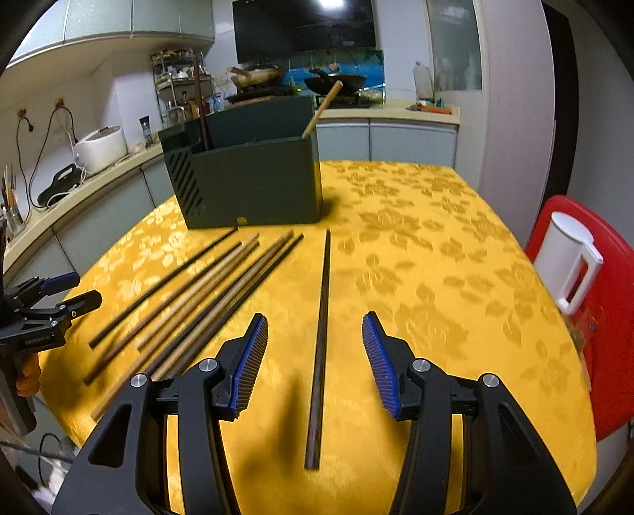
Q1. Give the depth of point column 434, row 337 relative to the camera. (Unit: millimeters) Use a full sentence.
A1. Point column 434, row 337 has a depth from the camera of 166 mm.

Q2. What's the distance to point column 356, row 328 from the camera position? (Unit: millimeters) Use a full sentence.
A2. Point column 356, row 328 is at a depth of 183 mm.

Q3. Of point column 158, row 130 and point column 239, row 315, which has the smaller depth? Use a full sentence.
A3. When point column 158, row 130 and point column 239, row 315 are compared by distance to the camera, the closer is point column 239, row 315.

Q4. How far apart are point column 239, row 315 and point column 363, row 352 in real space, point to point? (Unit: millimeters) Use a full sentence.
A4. Between point column 239, row 315 and point column 363, row 352, the distance is 110 mm.

